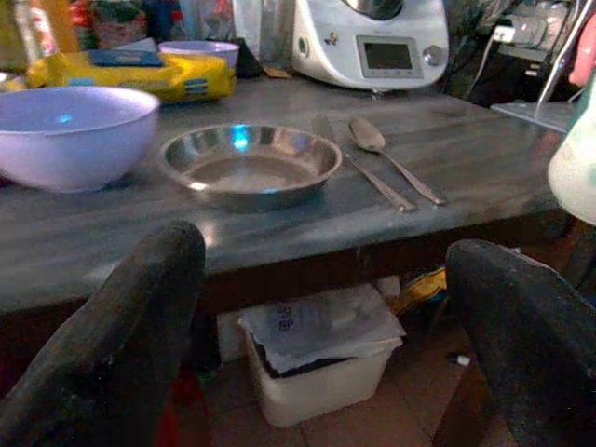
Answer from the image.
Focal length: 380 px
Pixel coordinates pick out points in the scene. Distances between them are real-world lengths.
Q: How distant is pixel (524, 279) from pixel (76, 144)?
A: My estimate is 29.1 cm.
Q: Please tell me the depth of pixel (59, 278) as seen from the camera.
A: 23.2 cm from the camera.
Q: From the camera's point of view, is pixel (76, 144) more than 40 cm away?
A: No
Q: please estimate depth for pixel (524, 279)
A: Around 7.4 cm.
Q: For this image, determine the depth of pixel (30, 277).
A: Looks like 23.1 cm.
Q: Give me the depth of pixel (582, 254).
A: Maybe 49.4 cm.
